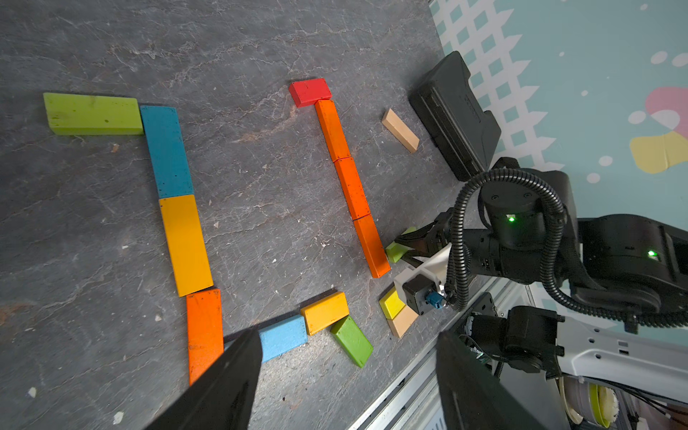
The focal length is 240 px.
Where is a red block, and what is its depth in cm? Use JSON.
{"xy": [309, 91], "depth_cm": 35.6}
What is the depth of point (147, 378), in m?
0.211
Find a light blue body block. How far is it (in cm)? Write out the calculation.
Pixel: (161, 120)
Edges: (157, 106), (176, 196)
Span in the image = sqrt((176 - 157)**2 + (196 - 106)**2) = 92 px
True span ~ 8.9 cm
Depth = focal length * true span / span in the image = 240 * 8.9 / 92 = 23.2 cm
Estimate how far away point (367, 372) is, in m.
0.333
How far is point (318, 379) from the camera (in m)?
0.293
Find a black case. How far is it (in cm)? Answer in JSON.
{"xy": [464, 130], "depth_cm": 50.6}
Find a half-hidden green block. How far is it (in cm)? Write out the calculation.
Pixel: (80, 115)
Edges: (92, 134), (93, 95)
Span in the image = sqrt((93 - 92)**2 + (134 - 95)**2) = 39 px
True span ~ 3.3 cm
Depth = focal length * true span / span in the image = 240 * 3.3 / 39 = 20.3 cm
